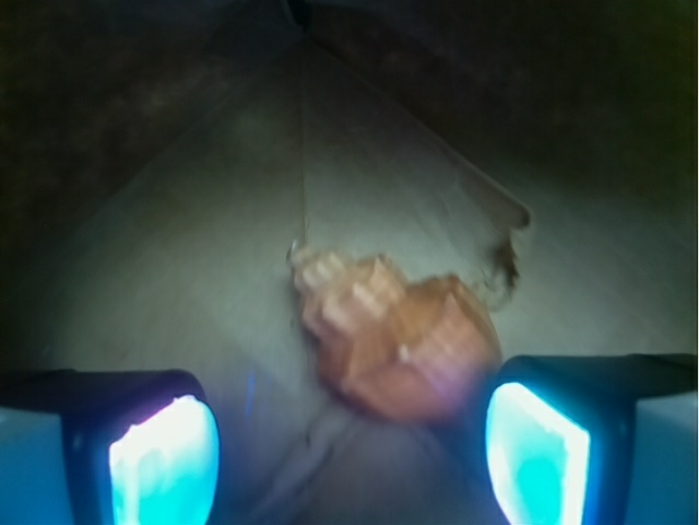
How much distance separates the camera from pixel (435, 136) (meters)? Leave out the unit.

0.099

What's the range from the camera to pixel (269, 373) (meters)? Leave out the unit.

0.087

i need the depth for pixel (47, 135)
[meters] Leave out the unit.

0.083

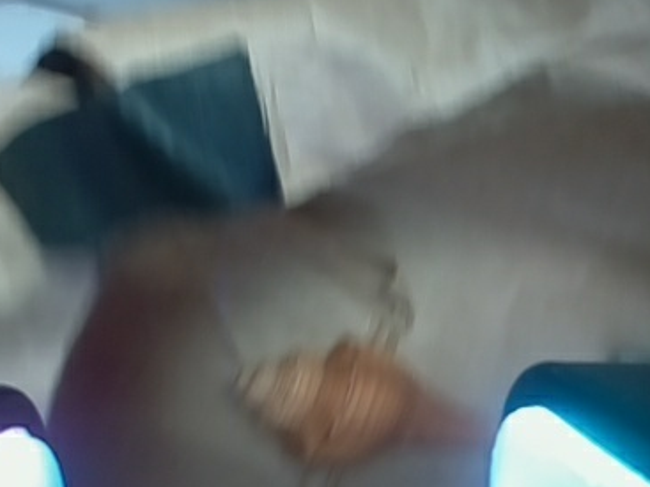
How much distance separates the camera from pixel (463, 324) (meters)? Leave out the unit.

0.183

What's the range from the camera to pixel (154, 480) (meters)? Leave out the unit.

0.171

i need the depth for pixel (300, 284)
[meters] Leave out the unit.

0.181

